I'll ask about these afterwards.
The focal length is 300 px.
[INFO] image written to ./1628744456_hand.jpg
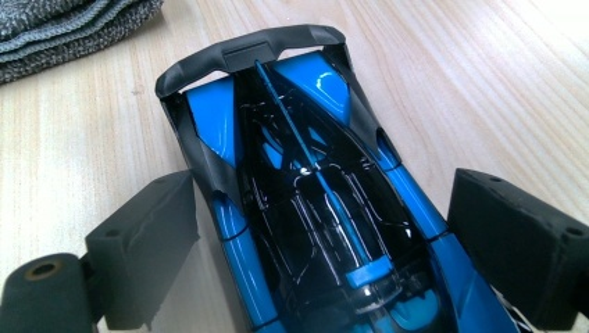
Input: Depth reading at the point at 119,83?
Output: The point at 119,83 has a depth from the camera of 14.0 cm.
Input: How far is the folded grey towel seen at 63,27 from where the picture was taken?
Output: The estimated depth of the folded grey towel seen at 63,27 from the camera is 13.4 cm.
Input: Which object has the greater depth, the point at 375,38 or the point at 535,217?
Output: Given the point at 375,38 and the point at 535,217, the farther one from the lens is the point at 375,38.
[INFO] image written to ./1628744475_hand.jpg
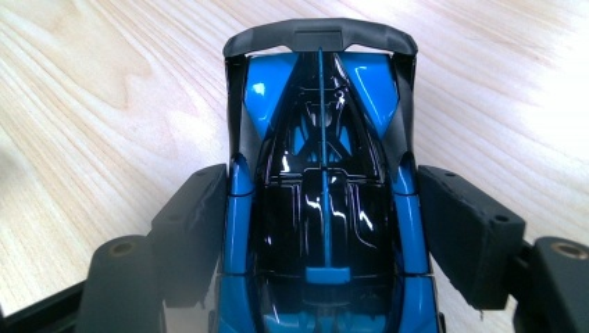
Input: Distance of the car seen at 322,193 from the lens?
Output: From where the picture was taken, the car seen at 322,193 is about 7.9 cm away.
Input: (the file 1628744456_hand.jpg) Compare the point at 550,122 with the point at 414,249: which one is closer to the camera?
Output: Of the point at 550,122 and the point at 414,249, the lower depth value goes to the point at 414,249.
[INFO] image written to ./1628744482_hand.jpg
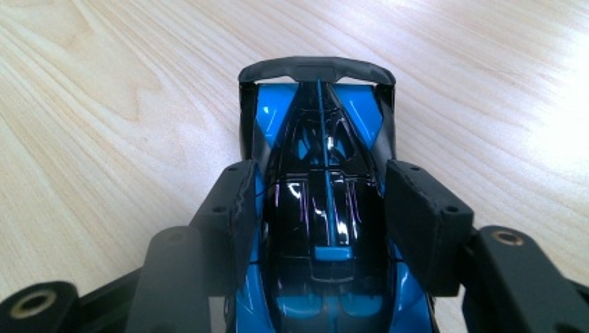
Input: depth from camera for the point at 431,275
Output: The distance between the lens and the point at 431,275 is 7.1 cm.
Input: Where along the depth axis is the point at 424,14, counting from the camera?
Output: From the lens, the point at 424,14 is about 20.9 cm away.
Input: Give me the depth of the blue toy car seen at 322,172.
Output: The blue toy car seen at 322,172 sits 9.1 cm from the camera.
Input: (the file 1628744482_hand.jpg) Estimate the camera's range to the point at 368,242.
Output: The picture puts the point at 368,242 at a depth of 8.4 cm.
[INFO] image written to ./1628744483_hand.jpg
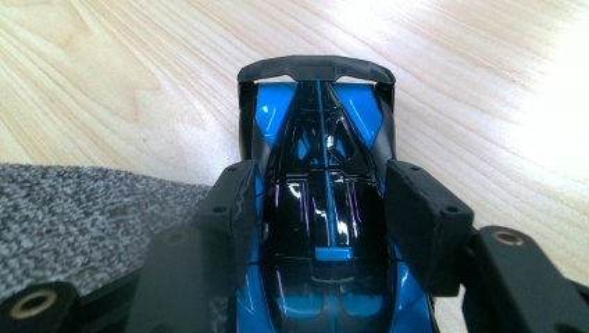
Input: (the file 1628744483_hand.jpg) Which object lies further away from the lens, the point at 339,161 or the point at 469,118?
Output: Between the point at 469,118 and the point at 339,161, the one that lies farther from the camera is the point at 469,118.
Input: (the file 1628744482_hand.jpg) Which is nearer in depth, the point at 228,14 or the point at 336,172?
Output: Between the point at 228,14 and the point at 336,172, the one that comes first in depth is the point at 336,172.
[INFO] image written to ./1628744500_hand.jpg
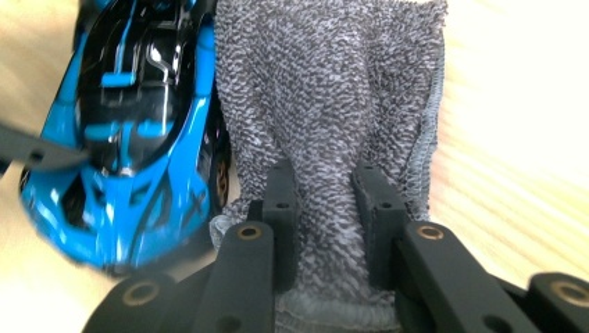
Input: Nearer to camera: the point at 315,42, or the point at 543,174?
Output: Between the point at 315,42 and the point at 543,174, the lens is nearest to the point at 315,42.
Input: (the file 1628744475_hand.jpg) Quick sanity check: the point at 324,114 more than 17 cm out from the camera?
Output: no
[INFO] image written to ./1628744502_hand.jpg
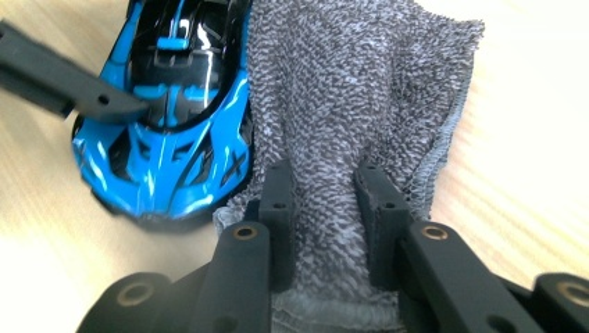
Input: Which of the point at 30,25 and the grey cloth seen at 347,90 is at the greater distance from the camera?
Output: Of the point at 30,25 and the grey cloth seen at 347,90, the one sitting further away is the point at 30,25.
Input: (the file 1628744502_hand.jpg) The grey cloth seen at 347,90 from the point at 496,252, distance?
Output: The distance of the grey cloth seen at 347,90 from the point at 496,252 is about 8.8 cm.
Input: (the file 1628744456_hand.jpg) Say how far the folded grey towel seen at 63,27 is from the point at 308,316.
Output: The vector from the folded grey towel seen at 63,27 to the point at 308,316 has a length of 15.8 cm.
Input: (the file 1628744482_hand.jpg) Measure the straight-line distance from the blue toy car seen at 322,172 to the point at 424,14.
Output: A straight line from the blue toy car seen at 322,172 to the point at 424,14 would be 18.0 cm long.
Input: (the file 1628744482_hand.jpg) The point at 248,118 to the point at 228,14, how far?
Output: The real-world distance between the point at 248,118 and the point at 228,14 is approximately 13.1 cm.
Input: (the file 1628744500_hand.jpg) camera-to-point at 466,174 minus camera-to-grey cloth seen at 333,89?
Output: Behind the grey cloth seen at 333,89, at a greater camera distance, sits the point at 466,174, by 4.0 cm.
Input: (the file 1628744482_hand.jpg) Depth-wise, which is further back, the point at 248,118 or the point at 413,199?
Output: Of the point at 248,118 and the point at 413,199, the more distant from the viewpoint is the point at 248,118.
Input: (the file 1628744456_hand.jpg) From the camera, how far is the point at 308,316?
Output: The distance between the lens and the point at 308,316 is 7.2 cm.
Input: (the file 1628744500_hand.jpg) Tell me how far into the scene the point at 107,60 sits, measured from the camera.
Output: The camera is separated from the point at 107,60 by 10.8 cm.
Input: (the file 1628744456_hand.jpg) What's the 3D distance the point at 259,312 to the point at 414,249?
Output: A straight line from the point at 259,312 to the point at 414,249 would be 4.6 cm long.
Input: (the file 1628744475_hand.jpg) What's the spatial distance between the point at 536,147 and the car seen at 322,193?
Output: The estimated distance from the car seen at 322,193 to the point at 536,147 is 11.6 cm.
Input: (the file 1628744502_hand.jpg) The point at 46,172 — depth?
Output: Looking through the camera, the point at 46,172 is about 12.8 cm away.
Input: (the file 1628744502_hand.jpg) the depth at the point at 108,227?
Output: From the look of it, the point at 108,227 is 11.9 cm from the camera.
